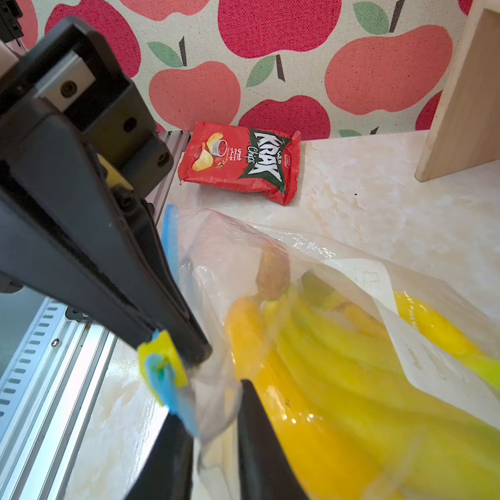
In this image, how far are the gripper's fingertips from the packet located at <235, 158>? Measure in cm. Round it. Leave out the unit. 43
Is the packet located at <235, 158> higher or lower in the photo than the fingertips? higher
